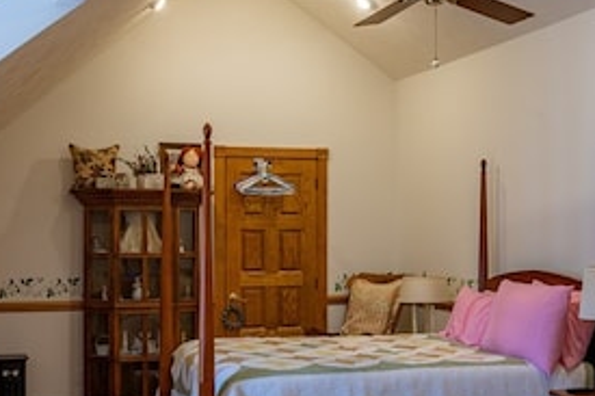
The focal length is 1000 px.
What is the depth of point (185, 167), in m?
7.559
